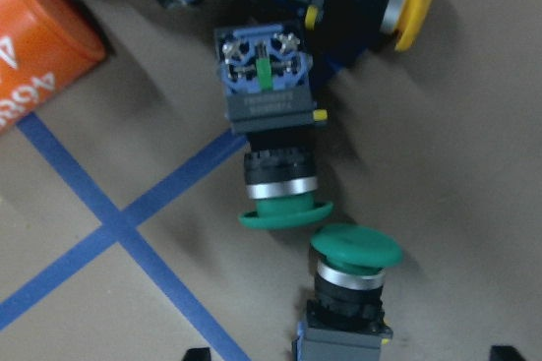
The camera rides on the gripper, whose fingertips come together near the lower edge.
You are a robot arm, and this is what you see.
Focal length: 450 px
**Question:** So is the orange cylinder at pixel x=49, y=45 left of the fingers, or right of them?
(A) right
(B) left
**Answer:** B

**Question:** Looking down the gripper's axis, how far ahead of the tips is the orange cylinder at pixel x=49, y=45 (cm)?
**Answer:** 0.6 centimeters

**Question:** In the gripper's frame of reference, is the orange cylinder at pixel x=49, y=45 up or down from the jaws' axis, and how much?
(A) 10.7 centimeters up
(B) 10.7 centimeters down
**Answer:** A

